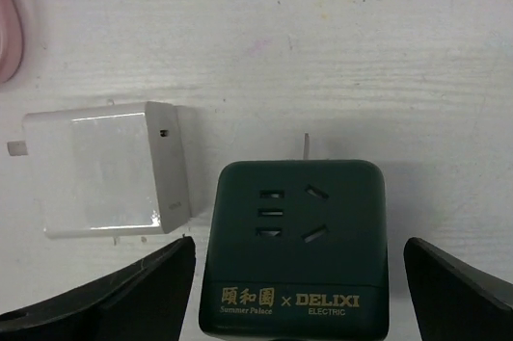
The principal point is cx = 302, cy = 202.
Query: hey, could you tell me where the white adapter is compared to the gripper's fingertips? i'd like x, y, z in inches, with the camera's axes being x right, y down, z forward.
Result: -3.0, -1.3, 0.1
Query: What would the camera-frame (x right, y down, z forward) coordinates of the plug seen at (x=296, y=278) be, in inches, if you shifted the origin to the gripper's fingertips?
Result: 0.0, 0.1, -1.6
